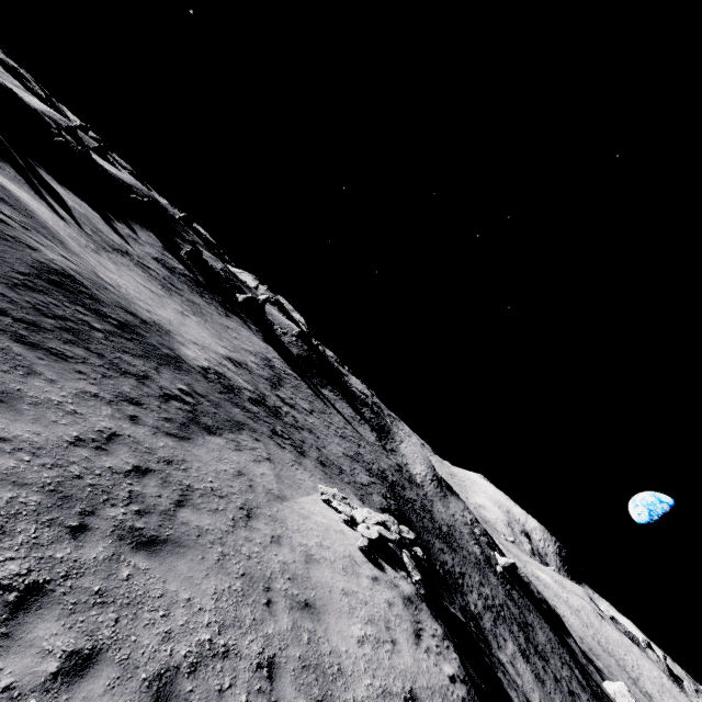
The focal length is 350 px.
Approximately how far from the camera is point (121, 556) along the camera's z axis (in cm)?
593

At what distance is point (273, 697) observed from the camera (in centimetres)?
584

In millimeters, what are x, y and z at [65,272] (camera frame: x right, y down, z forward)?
(-10258, -2816, 12602)

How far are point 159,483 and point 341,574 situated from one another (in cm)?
607

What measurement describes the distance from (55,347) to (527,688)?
130 ft

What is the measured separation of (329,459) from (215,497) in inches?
759

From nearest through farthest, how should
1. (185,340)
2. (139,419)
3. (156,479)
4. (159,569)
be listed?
(159,569) → (156,479) → (139,419) → (185,340)

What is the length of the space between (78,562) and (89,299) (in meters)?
10.4

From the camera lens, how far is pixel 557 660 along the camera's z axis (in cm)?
4241

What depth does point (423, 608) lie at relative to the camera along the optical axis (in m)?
12.1

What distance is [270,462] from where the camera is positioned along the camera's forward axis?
14500 mm

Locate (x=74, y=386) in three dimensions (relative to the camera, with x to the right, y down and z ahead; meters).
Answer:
(-6.74, 0.87, 8.54)

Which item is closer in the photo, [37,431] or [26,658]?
[26,658]

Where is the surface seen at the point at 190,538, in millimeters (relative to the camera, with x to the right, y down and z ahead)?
(-3426, 3988, 7484)

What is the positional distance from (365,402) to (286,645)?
225 feet

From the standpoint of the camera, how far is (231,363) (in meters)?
26.1

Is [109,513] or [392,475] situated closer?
[109,513]

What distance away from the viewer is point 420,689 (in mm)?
8531

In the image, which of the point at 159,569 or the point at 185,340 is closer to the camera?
the point at 159,569

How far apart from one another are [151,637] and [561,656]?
6110cm

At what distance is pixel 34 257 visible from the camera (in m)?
11.7

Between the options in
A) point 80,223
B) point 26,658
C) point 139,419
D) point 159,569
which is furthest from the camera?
point 80,223

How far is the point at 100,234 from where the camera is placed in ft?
97.2
